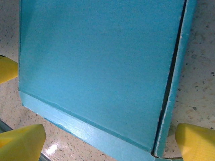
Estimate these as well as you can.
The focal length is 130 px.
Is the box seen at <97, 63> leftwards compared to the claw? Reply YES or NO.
YES
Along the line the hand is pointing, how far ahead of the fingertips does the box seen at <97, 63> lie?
That'd be 1.5 inches.
